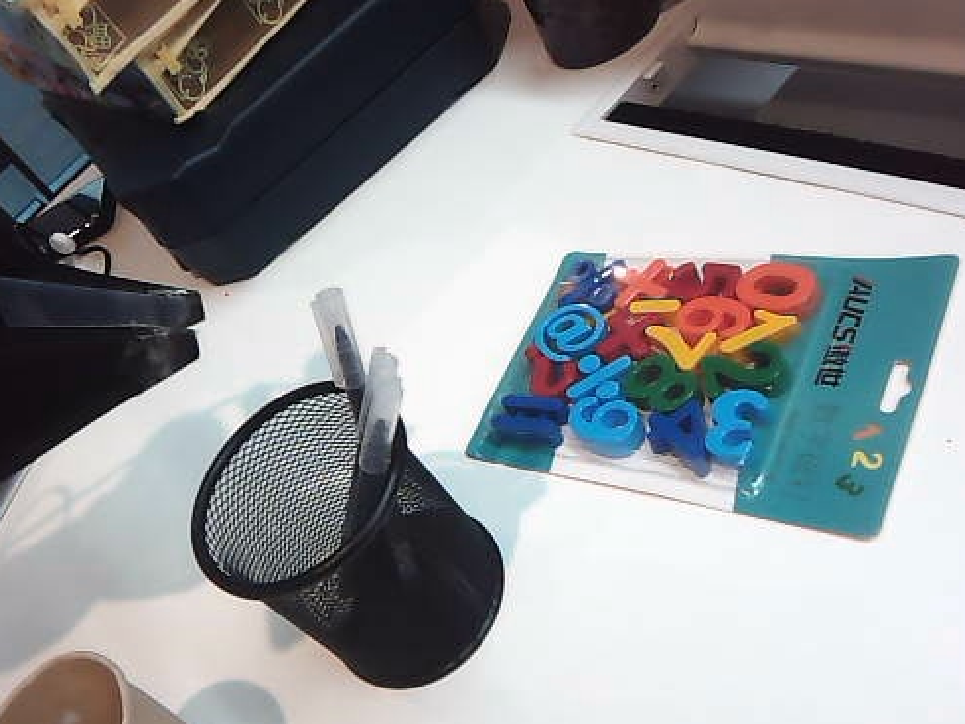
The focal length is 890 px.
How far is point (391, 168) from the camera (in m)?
0.60
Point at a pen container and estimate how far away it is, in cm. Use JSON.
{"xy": [379, 569], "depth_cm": 30.8}
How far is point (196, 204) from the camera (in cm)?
56.1
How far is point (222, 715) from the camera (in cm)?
40.3
